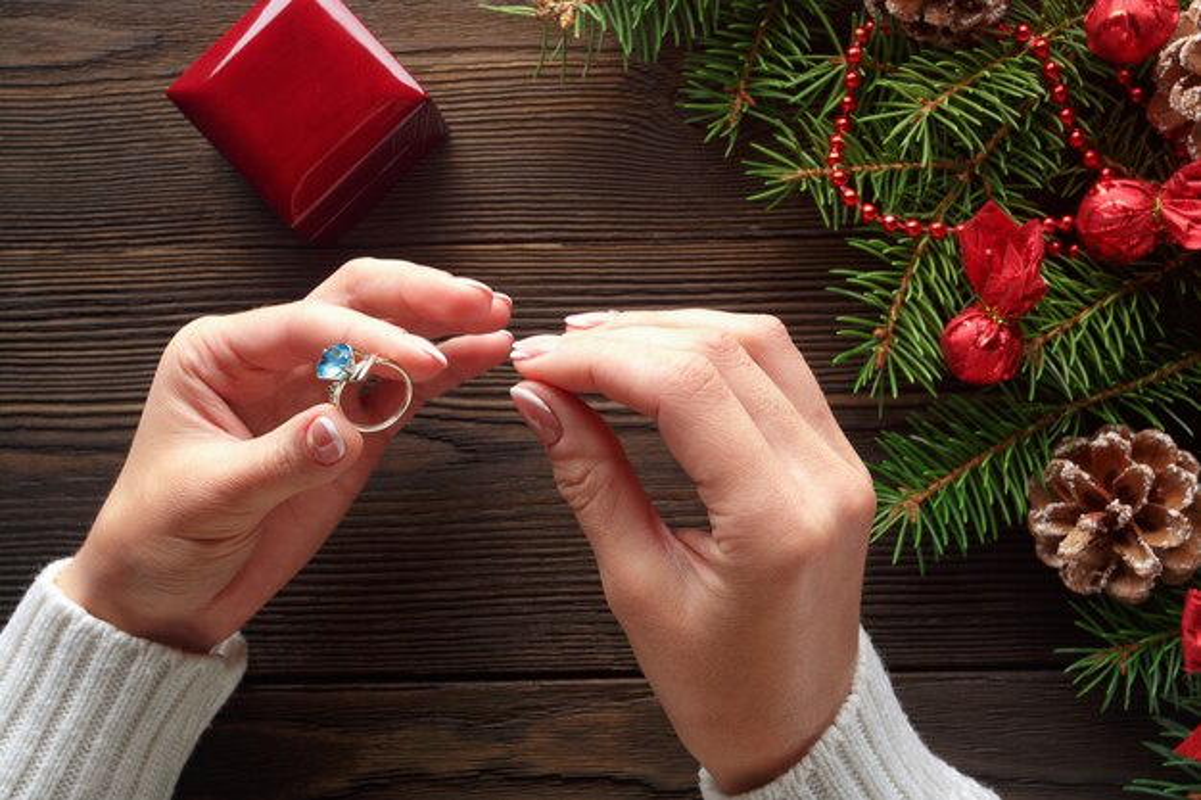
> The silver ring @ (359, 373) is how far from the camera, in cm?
49.7 cm
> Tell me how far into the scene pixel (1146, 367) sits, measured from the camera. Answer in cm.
55.8 cm
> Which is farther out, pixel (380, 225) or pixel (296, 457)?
pixel (380, 225)
